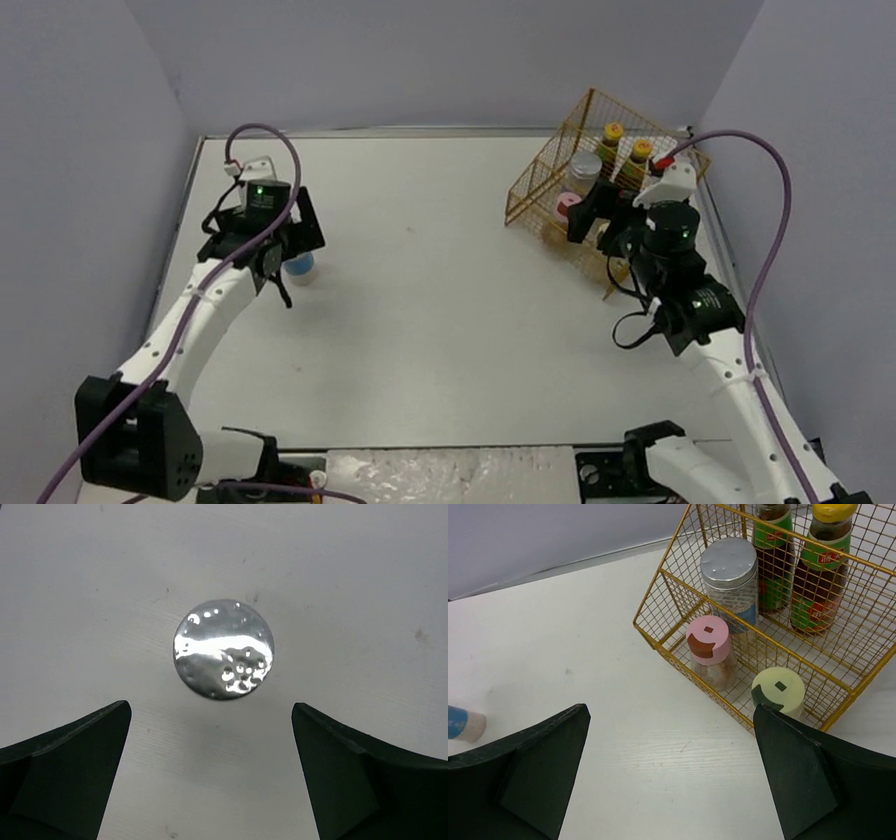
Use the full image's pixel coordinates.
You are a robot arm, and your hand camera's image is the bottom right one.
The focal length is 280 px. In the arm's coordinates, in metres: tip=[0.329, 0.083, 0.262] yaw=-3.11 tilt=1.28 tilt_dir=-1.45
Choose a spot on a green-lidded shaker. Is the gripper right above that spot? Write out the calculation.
Green-lidded shaker: at (778, 690)
Where the gripper would land: (731, 759)
Gap right in the image ≈ 0.064 m
Gap up in the image ≈ 0.043 m
Image right, in the arm's axes = (cos(yaw), sin(yaw)) = (cos(-3.11), sin(-3.11)) = (-1.000, -0.032)
Image up, in the arm's axes = (-sin(yaw), cos(yaw)) = (0.032, -1.000)
Move = gap right * image right + gap up * image up = 0.064 * (-1.000, -0.032) + 0.043 * (0.032, -1.000) = (-0.063, -0.045) m
New position = tip + move = (0.329, 0.083) + (-0.063, -0.045) = (0.266, 0.038) m
Length of the move = sqrt((-0.063)^2 + (-0.045)^2) = 0.077 m
Lined up (within 0.02 m)? 0.077 >= 0.02, so no
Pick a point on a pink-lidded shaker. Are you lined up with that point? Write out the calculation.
Pink-lidded shaker: at (708, 638)
Where the gripper would land: (731, 759)
Gap right in the image ≈ 0.004 m
Gap up in the image ≈ 0.107 m
Image right, in the arm's axes = (cos(yaw), sin(yaw)) = (cos(-3.11), sin(-3.11)) = (-1.000, -0.032)
Image up, in the arm's axes = (-sin(yaw), cos(yaw)) = (0.032, -1.000)
Move = gap right * image right + gap up * image up = 0.004 * (-1.000, -0.032) + 0.107 * (0.032, -1.000) = (-0.001, -0.107) m
New position = tip + move = (0.329, 0.083) + (-0.001, -0.107) = (0.328, -0.024) m
Length of the move = sqrt((-0.001)^2 + (-0.107)^2) = 0.107 m
Lined up (within 0.02 m)? 0.107 >= 0.02, so no
